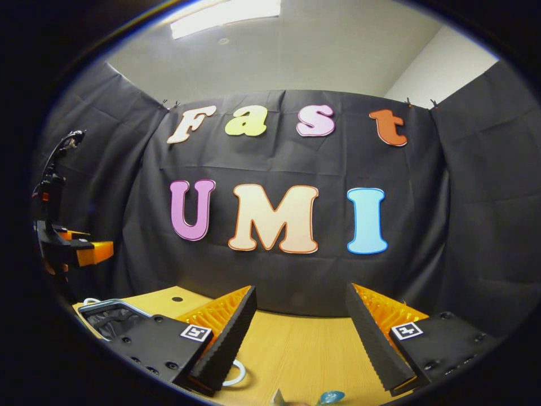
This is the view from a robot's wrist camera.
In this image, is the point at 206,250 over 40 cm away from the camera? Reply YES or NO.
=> YES
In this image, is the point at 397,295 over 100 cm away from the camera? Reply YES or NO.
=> NO
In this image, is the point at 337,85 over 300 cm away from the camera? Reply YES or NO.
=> NO
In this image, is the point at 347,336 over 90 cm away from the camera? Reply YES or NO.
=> NO
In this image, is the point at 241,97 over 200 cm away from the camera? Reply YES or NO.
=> NO
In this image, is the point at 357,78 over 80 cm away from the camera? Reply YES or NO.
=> YES
